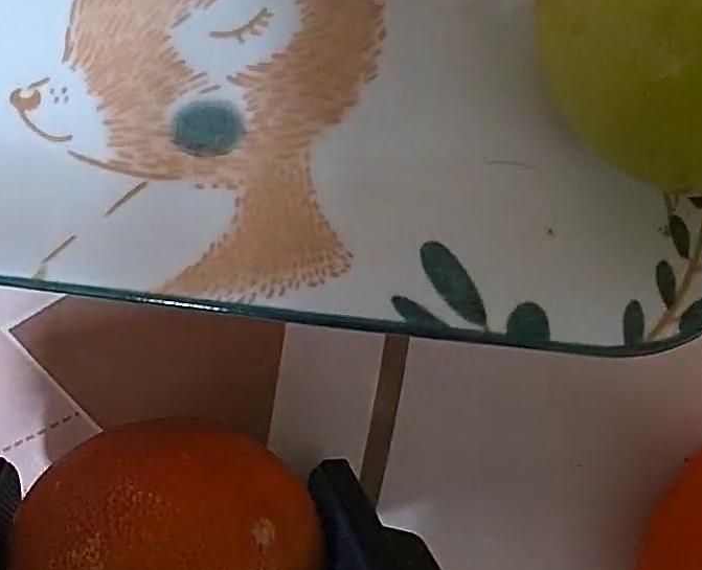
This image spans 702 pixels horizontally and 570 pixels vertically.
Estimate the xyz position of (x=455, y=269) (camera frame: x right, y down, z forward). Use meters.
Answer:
(0.018, -0.003, 0.106)

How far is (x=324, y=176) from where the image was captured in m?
0.115

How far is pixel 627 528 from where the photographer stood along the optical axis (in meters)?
0.132

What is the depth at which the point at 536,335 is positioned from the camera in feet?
0.325

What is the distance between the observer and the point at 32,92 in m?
0.114

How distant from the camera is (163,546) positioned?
7.8 centimetres

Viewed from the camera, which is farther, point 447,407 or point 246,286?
point 447,407

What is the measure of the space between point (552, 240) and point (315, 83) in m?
0.052

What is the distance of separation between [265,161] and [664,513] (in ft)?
0.343

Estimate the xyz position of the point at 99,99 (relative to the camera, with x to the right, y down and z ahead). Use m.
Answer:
(-0.047, -0.037, 0.115)

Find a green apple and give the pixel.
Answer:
(689, 21)

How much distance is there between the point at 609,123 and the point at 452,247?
35mm

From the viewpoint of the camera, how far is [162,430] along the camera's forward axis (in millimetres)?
96

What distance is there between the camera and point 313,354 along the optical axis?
127 mm

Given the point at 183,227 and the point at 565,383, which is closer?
the point at 183,227

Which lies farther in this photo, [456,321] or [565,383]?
[565,383]

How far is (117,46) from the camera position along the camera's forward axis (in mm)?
115

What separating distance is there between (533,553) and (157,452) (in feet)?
0.288
